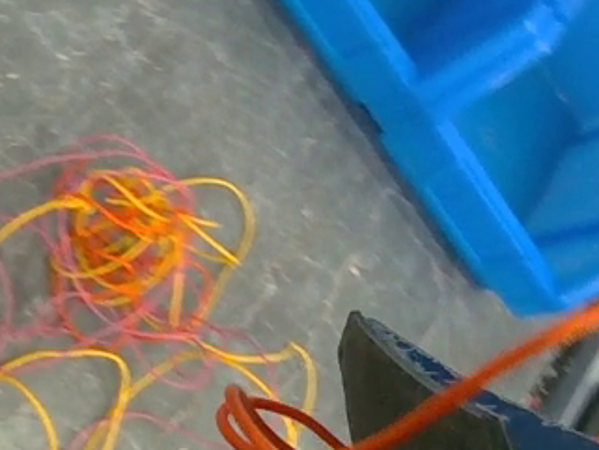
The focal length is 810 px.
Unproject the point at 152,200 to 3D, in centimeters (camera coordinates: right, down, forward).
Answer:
(-6.4, -1.0, 34.2)

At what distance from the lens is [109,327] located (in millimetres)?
361

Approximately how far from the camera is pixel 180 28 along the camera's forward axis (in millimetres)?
432

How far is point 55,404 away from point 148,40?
7.64 inches

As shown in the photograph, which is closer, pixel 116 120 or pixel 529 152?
pixel 116 120

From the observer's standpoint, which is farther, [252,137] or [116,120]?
[252,137]

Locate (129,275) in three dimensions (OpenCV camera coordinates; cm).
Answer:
(-7.5, 2.2, 34.5)

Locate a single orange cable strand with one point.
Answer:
(269,434)

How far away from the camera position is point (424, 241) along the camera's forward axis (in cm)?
52.9

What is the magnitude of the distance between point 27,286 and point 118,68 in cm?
12.6

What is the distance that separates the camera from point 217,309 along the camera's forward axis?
0.406 m

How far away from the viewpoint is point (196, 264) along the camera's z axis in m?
0.403

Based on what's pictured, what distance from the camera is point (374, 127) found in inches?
20.49

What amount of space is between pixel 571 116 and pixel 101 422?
0.477 metres

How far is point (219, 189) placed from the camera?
0.426 meters

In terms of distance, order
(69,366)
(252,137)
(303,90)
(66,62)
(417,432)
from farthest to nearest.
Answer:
(303,90), (252,137), (66,62), (69,366), (417,432)

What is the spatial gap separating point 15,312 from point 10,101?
9.8 centimetres

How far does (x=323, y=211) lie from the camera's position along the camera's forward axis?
0.474 m
